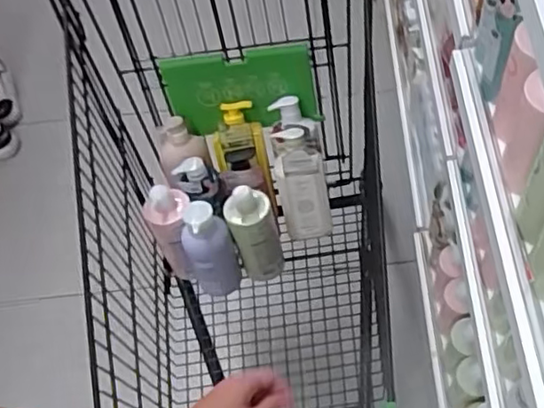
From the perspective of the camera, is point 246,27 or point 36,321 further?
point 36,321

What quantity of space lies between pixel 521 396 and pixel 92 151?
74.3cm

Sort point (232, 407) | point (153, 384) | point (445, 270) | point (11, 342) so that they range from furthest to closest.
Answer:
point (11, 342)
point (445, 270)
point (153, 384)
point (232, 407)

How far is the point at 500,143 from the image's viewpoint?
81.0 cm

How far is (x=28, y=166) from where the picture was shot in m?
1.998

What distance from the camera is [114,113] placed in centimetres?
112.0

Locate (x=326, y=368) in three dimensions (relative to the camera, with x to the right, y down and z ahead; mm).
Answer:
(95, 281, 1025)

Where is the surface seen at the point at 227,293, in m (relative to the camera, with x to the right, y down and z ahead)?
(-0.074, 0.163, 1.126)

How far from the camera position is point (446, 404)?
1.241 meters

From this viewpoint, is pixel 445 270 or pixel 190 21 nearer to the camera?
pixel 190 21

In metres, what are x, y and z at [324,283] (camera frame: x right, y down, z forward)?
(0.100, 0.147, 1.115)

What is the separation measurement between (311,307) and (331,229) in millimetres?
150

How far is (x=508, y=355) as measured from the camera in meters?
0.964

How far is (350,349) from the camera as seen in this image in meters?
1.036

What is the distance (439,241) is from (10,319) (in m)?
1.126

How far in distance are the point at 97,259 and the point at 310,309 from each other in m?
0.396

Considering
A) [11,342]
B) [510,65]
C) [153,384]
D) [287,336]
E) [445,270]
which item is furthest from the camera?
[11,342]

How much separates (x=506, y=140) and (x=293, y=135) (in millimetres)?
406

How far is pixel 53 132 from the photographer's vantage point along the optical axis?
196.7cm

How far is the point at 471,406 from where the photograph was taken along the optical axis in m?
1.094

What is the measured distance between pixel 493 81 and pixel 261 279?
545 millimetres

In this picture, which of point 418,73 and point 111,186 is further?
point 418,73

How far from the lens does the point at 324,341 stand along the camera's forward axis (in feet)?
3.456
